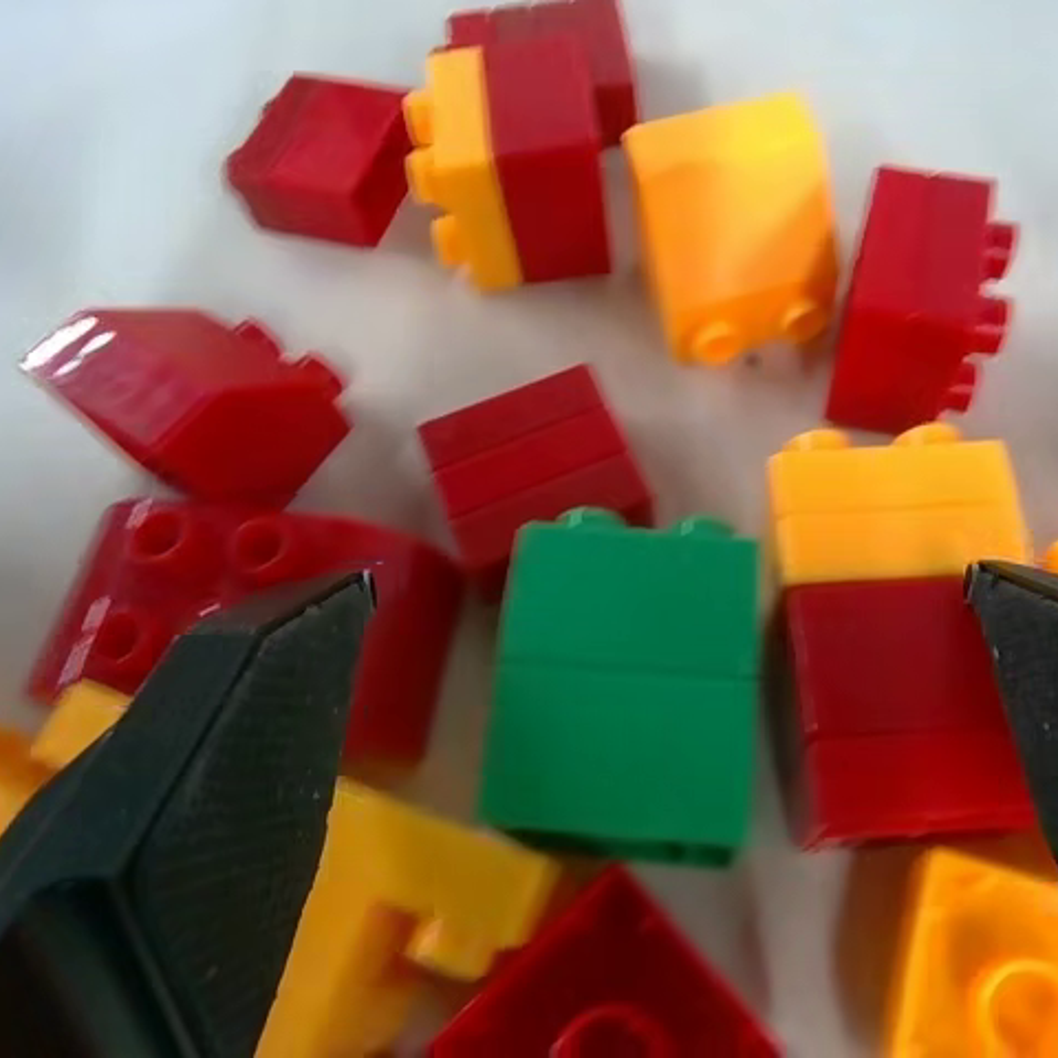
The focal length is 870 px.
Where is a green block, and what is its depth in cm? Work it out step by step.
Location: (624, 726)
Endpoints: (611, 854), (638, 529)
Size in pixels = √((638 - 611)² + (854 - 529)²) = 326 px
Physical size ≈ 3.9 cm
Distance = focal length · physical size / size in pixels = 870 · 3.9 / 326 = 10.4 cm
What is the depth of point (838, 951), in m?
0.112
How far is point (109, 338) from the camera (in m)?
0.124
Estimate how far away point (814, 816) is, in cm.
10.0
